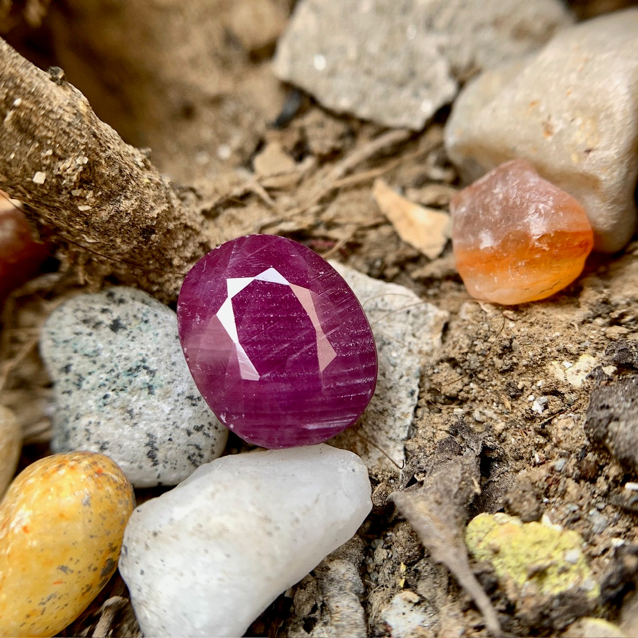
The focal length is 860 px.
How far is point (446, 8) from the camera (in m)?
0.069
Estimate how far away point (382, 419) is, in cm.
5.7
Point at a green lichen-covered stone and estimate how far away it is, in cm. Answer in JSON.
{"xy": [531, 556], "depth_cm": 4.8}
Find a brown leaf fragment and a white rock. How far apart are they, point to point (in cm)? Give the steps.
Brown leaf fragment: at (413, 221), depth: about 6.6 cm
White rock: at (397, 365), depth: about 5.8 cm
Difference across the image: about 1.1 cm
Depth difference = 6.6 - 5.8 = 0.8 cm
Distance = sqrt(difference across the image^2 + depth difference^2) = sqrt(1.1^2 + 0.8^2) = 1.4 cm
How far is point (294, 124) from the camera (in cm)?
7.2
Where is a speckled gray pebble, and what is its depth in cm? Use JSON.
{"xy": [126, 388], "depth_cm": 5.6}
